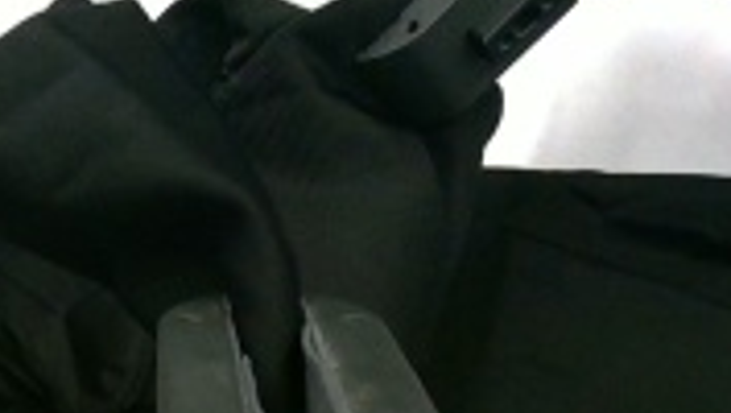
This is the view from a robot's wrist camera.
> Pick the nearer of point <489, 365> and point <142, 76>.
Point <142, 76>
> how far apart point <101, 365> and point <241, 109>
63 millimeters
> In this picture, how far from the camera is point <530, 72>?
313 millimeters
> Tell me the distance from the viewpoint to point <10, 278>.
195 millimeters
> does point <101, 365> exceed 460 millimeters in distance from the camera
Nope
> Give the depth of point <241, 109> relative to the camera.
171 millimeters
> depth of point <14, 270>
197 millimeters
